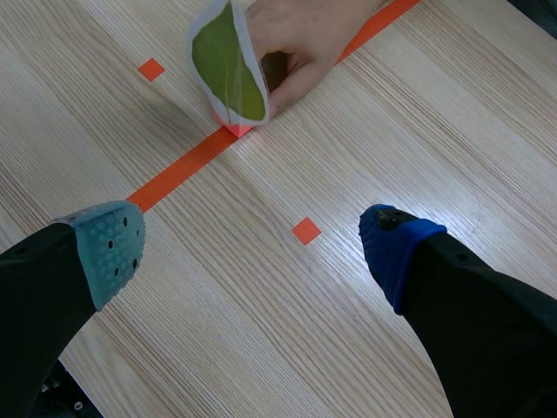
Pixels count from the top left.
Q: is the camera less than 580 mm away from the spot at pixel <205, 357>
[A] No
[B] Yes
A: [B]
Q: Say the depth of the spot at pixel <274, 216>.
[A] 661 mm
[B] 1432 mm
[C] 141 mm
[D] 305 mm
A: [D]
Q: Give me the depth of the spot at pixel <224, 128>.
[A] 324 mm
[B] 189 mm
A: [A]
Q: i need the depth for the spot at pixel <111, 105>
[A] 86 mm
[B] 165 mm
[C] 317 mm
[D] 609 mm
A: [C]
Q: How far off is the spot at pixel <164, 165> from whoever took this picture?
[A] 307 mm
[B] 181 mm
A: [A]
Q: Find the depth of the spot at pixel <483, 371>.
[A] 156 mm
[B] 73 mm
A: [B]
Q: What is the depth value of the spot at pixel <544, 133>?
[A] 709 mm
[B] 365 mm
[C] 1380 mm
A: [B]
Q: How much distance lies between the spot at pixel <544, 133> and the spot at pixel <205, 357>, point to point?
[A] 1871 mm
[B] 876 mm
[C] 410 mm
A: [C]
